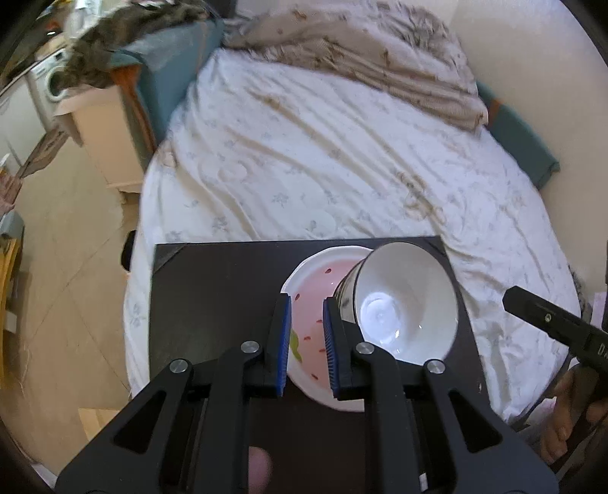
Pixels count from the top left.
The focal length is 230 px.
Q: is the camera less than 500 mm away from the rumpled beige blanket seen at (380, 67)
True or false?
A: false
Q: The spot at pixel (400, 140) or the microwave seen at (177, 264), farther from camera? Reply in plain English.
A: I don't see a microwave.
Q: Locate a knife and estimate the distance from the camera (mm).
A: I don't see any knife in this image.
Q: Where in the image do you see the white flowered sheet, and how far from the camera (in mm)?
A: (323, 152), 456 mm
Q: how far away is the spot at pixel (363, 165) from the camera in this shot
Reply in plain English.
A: The distance from the camera to the spot at pixel (363, 165) is 459 mm.
